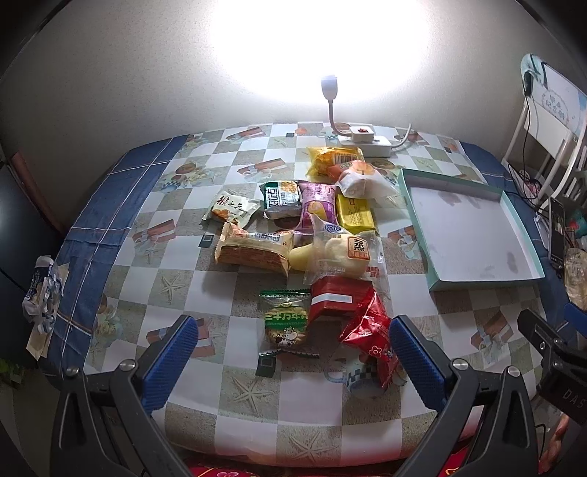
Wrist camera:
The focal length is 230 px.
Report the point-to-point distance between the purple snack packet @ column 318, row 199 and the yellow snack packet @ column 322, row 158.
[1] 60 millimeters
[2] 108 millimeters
2
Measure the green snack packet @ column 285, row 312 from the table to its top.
19 millimeters.
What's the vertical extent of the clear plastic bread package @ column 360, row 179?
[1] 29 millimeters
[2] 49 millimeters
2
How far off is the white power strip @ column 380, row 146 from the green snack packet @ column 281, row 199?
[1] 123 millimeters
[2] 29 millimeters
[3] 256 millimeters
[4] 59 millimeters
3
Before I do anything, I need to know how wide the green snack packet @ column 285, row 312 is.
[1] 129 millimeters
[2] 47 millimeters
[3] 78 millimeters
2
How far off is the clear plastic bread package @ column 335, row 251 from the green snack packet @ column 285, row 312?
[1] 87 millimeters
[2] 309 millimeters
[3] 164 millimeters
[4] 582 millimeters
1
